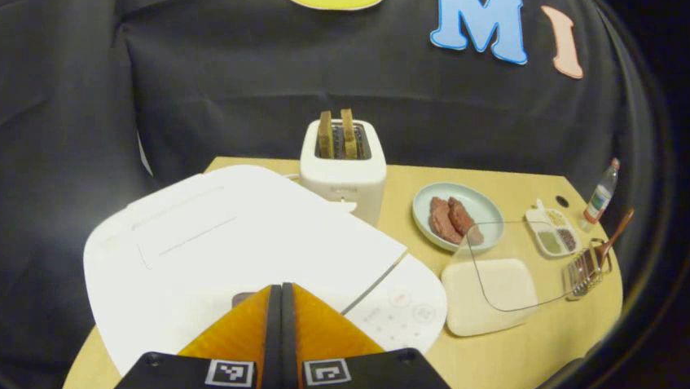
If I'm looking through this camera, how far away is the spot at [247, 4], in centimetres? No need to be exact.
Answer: 49 centimetres
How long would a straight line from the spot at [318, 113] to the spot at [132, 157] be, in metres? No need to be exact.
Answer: 0.66 metres
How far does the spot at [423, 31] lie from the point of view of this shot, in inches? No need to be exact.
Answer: 22 inches
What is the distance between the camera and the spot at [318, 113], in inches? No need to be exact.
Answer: 29 inches
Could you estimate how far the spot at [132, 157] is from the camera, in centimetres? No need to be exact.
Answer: 66 centimetres
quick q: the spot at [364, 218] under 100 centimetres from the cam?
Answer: Yep
